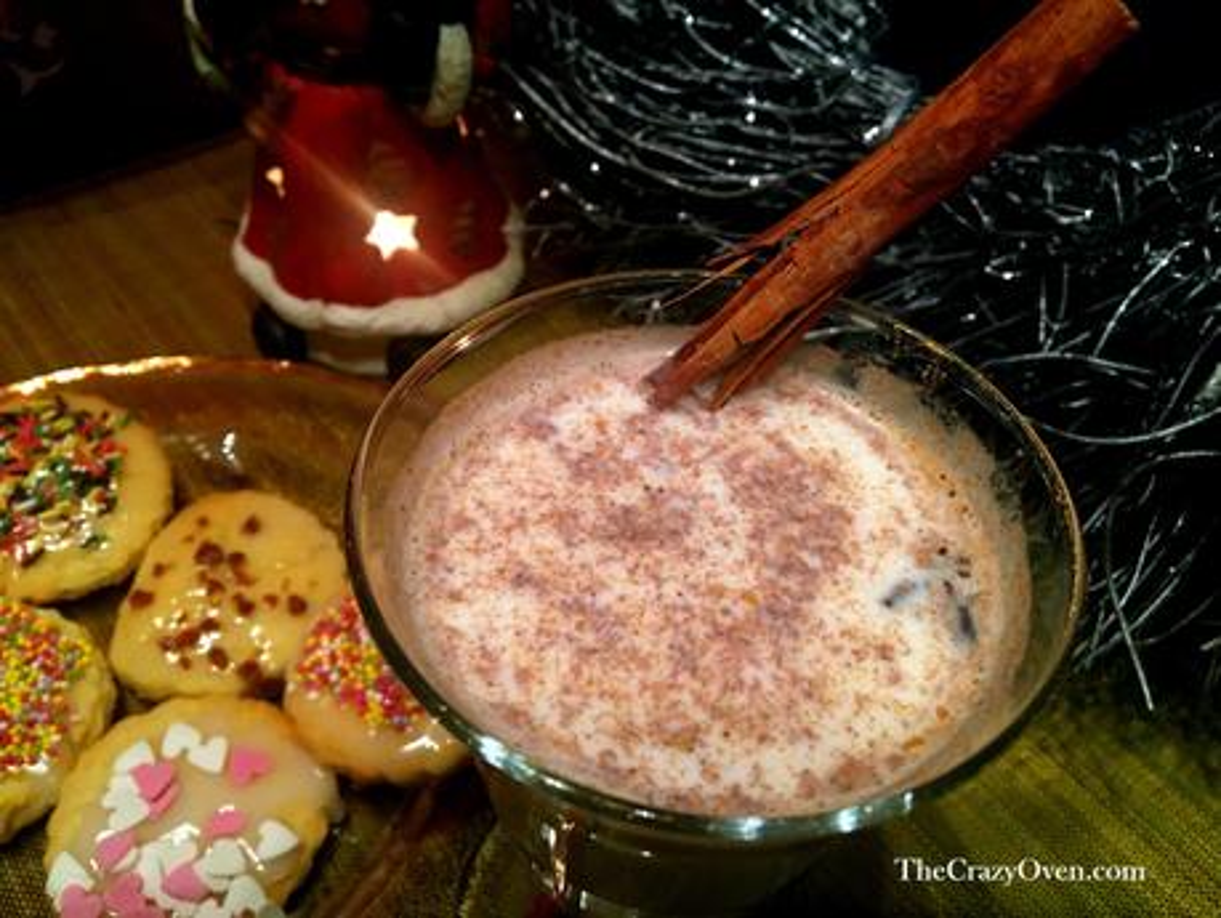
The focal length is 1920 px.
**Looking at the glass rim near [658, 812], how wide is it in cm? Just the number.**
8.8

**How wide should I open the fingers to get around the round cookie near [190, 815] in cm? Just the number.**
4.7

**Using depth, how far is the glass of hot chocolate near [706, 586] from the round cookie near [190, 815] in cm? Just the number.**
9.8

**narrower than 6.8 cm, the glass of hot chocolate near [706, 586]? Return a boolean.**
false

